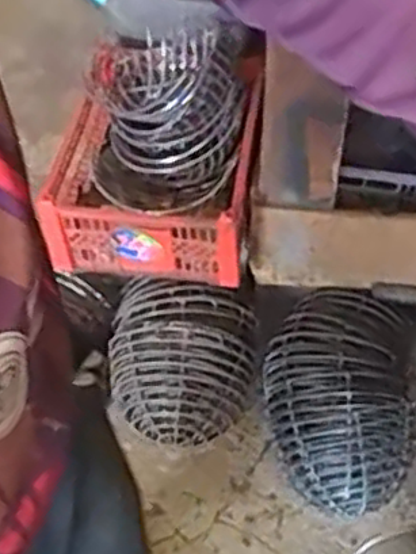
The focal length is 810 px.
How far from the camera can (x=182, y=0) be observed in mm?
1544

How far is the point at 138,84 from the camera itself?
155.1 centimetres

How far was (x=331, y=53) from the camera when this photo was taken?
0.325m

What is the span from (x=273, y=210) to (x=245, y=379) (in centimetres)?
28.7

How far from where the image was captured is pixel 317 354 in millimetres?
1334

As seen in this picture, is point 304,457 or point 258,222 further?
point 258,222

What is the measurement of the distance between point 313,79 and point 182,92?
29.6cm

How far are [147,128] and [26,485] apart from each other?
1168 millimetres

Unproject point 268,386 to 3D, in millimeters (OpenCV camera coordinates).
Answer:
(101, 183, 1342)

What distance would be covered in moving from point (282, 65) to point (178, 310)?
1.378 feet

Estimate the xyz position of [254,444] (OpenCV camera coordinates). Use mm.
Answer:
(77, 285, 1358)

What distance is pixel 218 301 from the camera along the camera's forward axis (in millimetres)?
1397

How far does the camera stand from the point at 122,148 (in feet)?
4.880

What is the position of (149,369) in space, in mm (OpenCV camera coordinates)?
(-92, 149, 1314)

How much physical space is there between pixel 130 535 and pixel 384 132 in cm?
109.9

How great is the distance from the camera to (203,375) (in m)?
1.317

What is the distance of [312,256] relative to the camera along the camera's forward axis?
1.434m

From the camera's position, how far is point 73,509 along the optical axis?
0.569 metres

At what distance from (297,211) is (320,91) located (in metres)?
0.214
